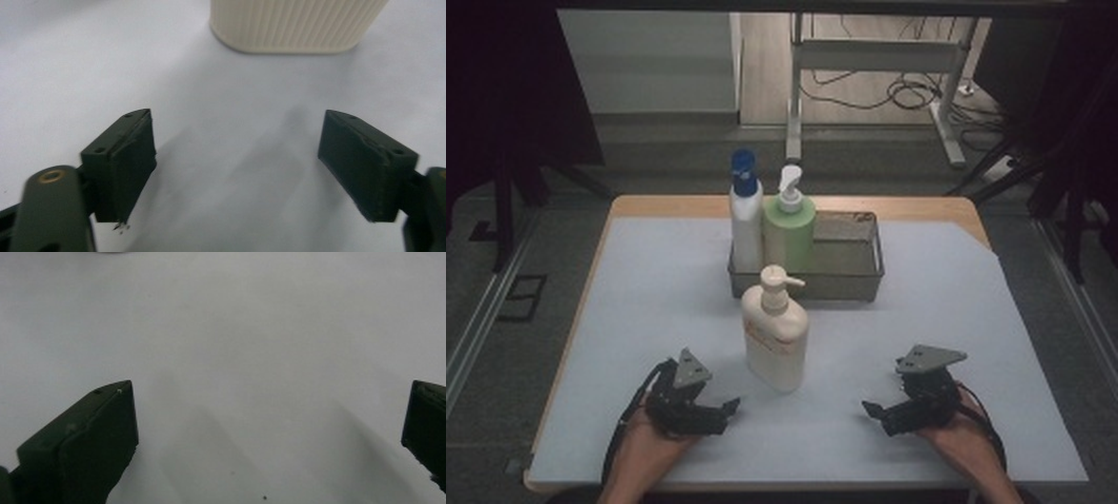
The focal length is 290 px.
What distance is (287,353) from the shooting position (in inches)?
5.03

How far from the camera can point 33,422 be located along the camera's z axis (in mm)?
120

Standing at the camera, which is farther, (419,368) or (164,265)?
(164,265)

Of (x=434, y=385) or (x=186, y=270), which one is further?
(x=186, y=270)

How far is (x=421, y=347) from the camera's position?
0.410 feet

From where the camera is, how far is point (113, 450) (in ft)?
0.25

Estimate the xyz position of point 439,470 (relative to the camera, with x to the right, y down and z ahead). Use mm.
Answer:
(56, 24, 70)

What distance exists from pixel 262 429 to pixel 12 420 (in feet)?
0.33

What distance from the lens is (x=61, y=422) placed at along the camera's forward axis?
6.7 cm

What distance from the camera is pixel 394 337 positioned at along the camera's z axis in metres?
0.13

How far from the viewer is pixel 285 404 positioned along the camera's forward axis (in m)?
0.12

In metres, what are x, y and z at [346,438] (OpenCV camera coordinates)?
(0.048, 0.024, 0.109)

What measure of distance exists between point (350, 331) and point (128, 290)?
0.366 feet

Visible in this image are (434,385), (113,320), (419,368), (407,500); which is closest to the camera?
(434,385)

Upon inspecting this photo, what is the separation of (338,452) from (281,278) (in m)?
0.09

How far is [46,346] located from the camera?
13.6cm

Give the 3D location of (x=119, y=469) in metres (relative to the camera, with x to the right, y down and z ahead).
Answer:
(-0.028, 0.025, 0.080)

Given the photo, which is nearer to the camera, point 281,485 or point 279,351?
point 281,485

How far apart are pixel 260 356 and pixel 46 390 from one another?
92 millimetres

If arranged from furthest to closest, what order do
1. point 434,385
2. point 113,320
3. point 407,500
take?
point 113,320, point 407,500, point 434,385

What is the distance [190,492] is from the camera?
0.10 meters

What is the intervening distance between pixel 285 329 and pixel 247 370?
0.03 meters
